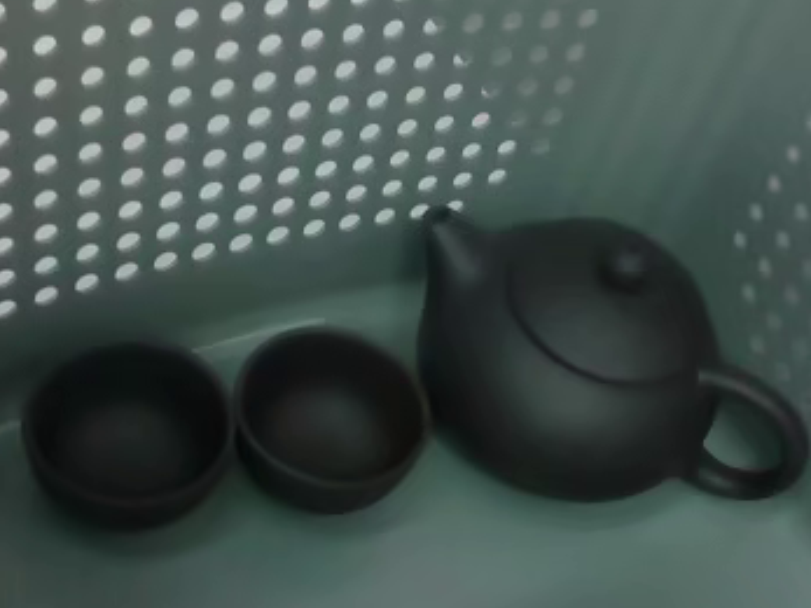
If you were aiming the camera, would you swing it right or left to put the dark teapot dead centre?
right
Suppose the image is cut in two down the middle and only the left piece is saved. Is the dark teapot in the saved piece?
no
